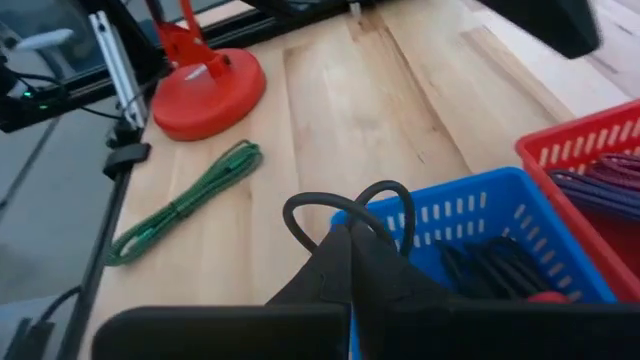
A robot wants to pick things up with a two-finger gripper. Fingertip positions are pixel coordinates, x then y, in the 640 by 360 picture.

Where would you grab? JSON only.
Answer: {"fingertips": [[299, 256], [313, 206]]}

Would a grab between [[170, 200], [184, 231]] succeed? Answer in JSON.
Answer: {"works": true}

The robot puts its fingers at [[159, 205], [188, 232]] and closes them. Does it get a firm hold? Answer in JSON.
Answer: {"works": true}

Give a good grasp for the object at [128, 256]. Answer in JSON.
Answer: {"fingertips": [[182, 189], [201, 219]]}

